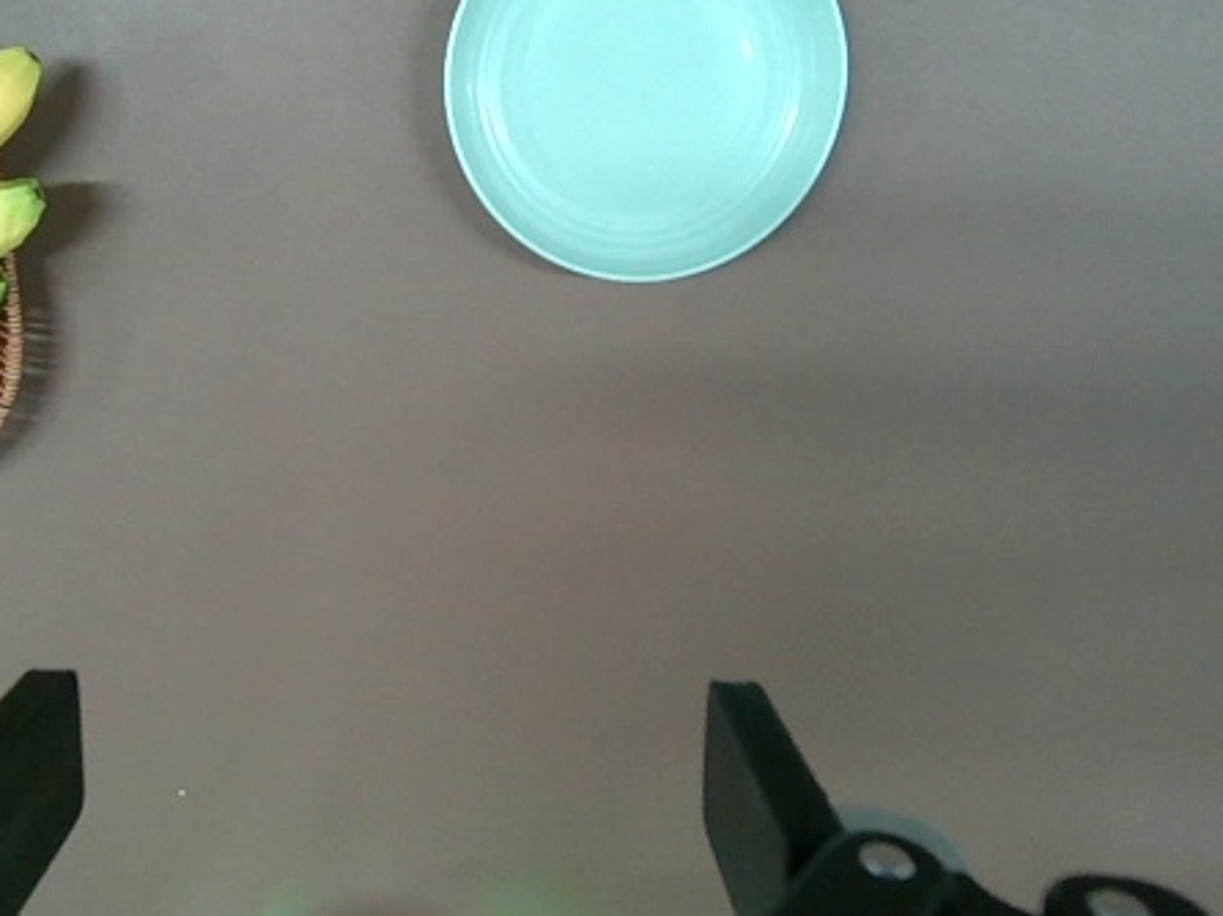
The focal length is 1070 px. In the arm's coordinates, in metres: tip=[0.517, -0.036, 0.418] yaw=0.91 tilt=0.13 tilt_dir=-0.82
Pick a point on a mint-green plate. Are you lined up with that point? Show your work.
Mint-green plate: pixel (651, 50)
Going straight down, the gripper lands at: (457, 288)
Gap right in the image ≈ 0.102 m
Gap up in the image ≈ 0.122 m
Image right, in the arm's axes = (cos(yaw), sin(yaw)) = (cos(0.91), sin(0.91)) = (0.614, 0.790)
Image up, in the arm's axes = (-sin(yaw), cos(yaw)) = (-0.790, 0.614)
Move = gap right × image right + gap up × image up = 0.102 × (0.614, 0.790) + 0.122 × (-0.790, 0.614) = (-0.034, 0.155) m
Target = tip + move = (0.517, -0.036) + (-0.034, 0.155) = (0.483, 0.119) m
Length of the move = √((-0.034)² + 0.155²) = 0.159 m
Lined up (within 0.02 m)? 0.159 ≥ 0.02, so no
